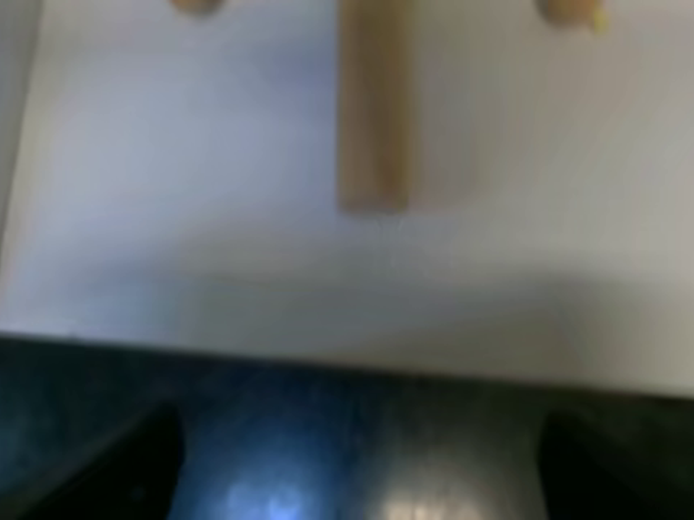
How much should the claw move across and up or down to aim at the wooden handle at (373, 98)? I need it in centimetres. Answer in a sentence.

In the wrist camera view, aligning the jaws with the wooden handle at (373, 98) takes a move of 0.2 cm right and 5.7 cm up.

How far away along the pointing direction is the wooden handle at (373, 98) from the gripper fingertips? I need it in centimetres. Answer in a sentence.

Counting only the direction the gripper points, the wooden handle at (373, 98) is ahead of the jaw tips by 3.6 cm.

